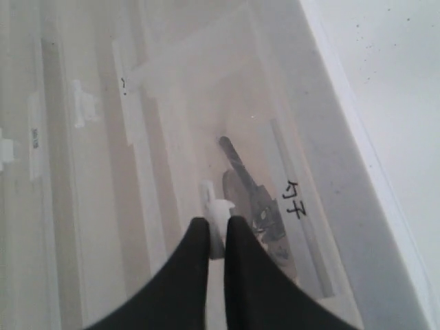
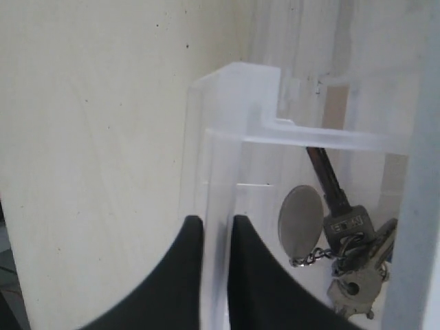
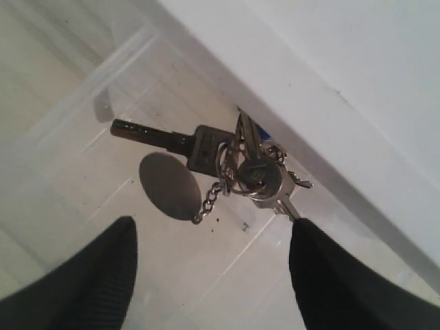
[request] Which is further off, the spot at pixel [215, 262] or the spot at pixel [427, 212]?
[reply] I'd go with the spot at pixel [215, 262].
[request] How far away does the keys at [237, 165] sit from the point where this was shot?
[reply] I'd estimate 0.157 metres.
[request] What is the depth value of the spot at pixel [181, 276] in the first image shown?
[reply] It's about 0.079 metres away.
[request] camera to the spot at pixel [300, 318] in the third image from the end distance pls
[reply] Somewhere near 0.062 metres.
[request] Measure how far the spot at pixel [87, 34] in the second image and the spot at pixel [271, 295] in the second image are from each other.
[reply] Best guess: 0.294 metres.
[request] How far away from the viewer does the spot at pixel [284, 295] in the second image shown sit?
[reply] Roughly 0.071 metres.
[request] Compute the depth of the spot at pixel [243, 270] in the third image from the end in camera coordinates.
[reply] 0.081 metres from the camera.
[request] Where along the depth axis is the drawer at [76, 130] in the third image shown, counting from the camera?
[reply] It's roughly 0.300 metres from the lens.
